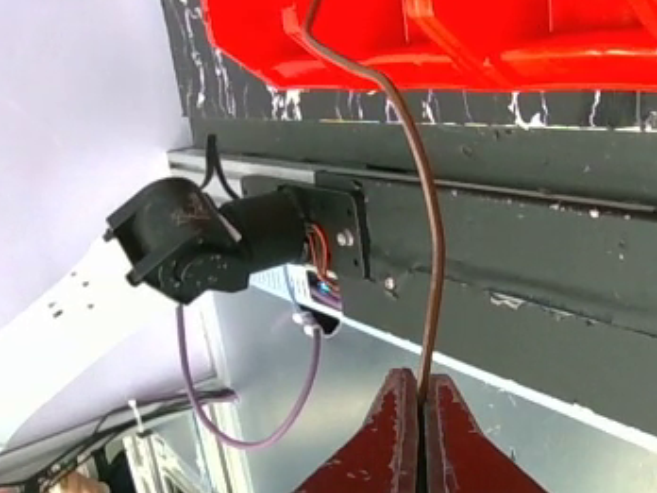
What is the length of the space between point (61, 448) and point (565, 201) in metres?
0.699

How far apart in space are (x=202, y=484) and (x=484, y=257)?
836mm

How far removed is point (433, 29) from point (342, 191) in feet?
0.799

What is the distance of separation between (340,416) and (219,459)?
1.364ft

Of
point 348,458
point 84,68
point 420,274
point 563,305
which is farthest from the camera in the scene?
point 84,68

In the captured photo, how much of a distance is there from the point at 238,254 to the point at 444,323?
17.1 centimetres

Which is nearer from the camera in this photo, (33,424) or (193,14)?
(193,14)

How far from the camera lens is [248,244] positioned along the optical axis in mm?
595

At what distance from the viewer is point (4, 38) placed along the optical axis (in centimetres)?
80.4

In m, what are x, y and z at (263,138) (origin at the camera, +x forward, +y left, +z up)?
(0.692, 0.057, 0.097)

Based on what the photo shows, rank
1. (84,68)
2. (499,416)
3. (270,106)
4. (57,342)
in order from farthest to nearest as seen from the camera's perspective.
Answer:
1. (84,68)
2. (270,106)
3. (57,342)
4. (499,416)

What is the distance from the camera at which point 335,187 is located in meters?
0.590

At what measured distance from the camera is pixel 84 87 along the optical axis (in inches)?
33.45

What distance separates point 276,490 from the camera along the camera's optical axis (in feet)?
2.905

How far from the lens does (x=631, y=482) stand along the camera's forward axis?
0.393 m

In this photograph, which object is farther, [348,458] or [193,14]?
[193,14]

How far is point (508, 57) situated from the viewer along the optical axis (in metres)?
0.346

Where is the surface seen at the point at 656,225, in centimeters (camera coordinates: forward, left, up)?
(34.4, -15.9, 1.1)

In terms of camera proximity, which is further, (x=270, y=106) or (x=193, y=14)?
(x=193, y=14)

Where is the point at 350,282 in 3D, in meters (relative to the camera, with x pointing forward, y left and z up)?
(0.609, -0.019, -0.030)

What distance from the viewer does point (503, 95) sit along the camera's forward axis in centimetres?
41.6

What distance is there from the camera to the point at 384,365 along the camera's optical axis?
23.51 inches

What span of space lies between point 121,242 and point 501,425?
302 millimetres
